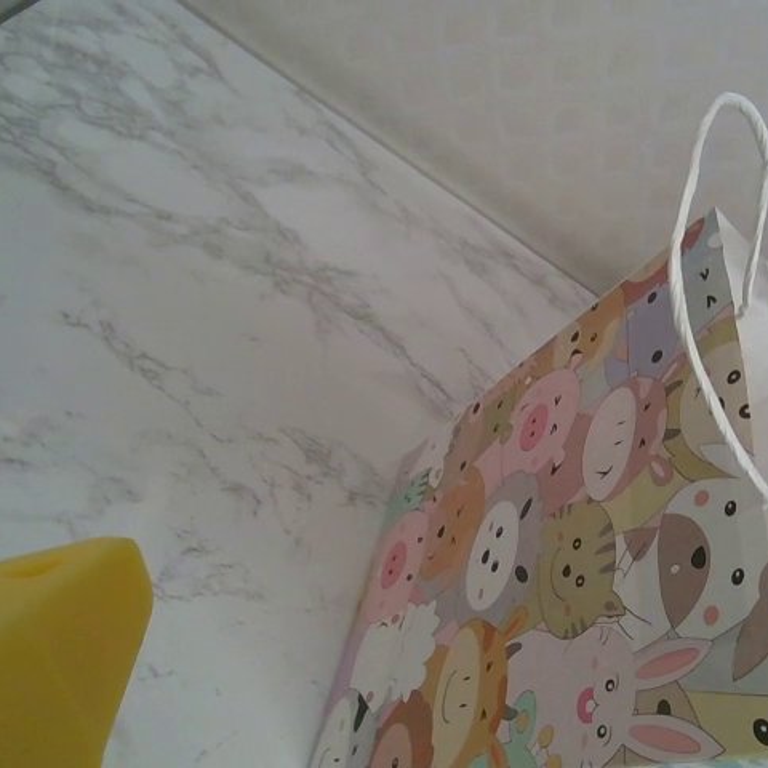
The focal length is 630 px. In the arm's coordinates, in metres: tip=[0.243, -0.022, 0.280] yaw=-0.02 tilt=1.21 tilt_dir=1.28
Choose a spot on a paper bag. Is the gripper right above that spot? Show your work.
Paper bag: at (588, 528)
Going straight down, the gripper lands at: (116, 729)
Error right in the image ≈ 0.109 m
Error up in the image ≈ 0.058 m
Image right, in the arm's axes = (cos(yaw), sin(yaw)) = (cos(-0.02), sin(-0.02)) = (1.000, -0.020)
Image up, in the arm's axes = (-sin(yaw), cos(yaw)) = (0.020, 1.000)
Move = error right × image right + error up × image up = 0.109 × (1.000, -0.020) + 0.058 × (0.020, 1.000) = (0.110, 0.056) m
Target = tip + move = (0.243, -0.022) + (0.110, 0.056) = (0.353, 0.034) m
Length of the move = √(0.110² + 0.056²) = 0.123 m
Lined up (within 0.02 m)? 0.123 ≥ 0.02, so no
